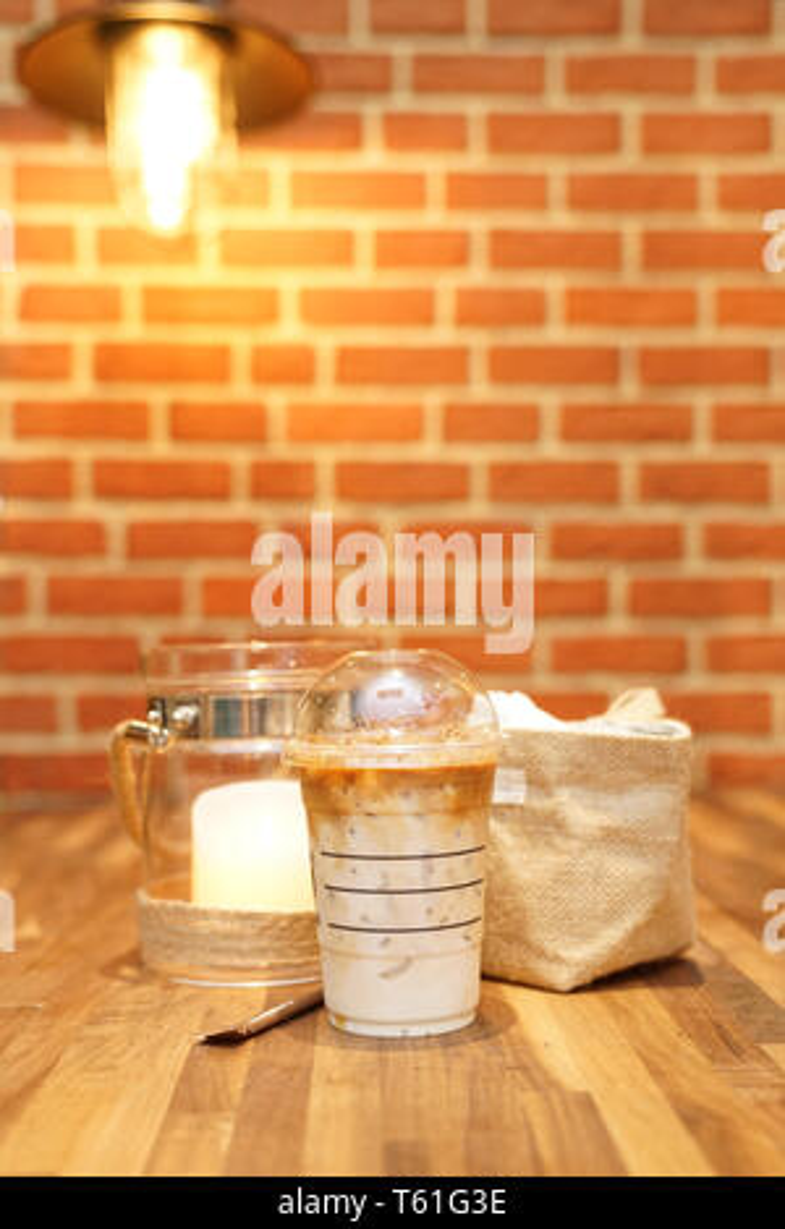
### Teleop here, how wide is the burlap pouch so I can set the jaws? (in centimetres) Reply in plain English.
10.1 centimeters or so.

### Would you mind estimating how wide the plastic cup of iced latte is? (in centimetres) Reply in plain English.
It's about 8.0 centimeters across.

### How far away from the viewer does the glass candle jar sit? (in centimetres) Reply in plain English.
Maybe 105.1 centimeters.

### Any idea how wide the white pillar candle is? (in centimetres) Reply in plain English.
Best guess: 6.7 centimeters.

### Work out how far the burlap pouch at column 590, row 848 is from the clear dome lid at column 393, row 712. (in centimetres) Reply in plain English.
I'd say 12.9 centimeters.

### Could you tell me how long the burlap pouch is in the real world? (in centimetres) Reply in plain English.
Roughly 15.2 centimeters.

### How big is the plastic cup of iced latte along its longest side? (in centimetres) Reply in plain English.
17.6 centimeters.

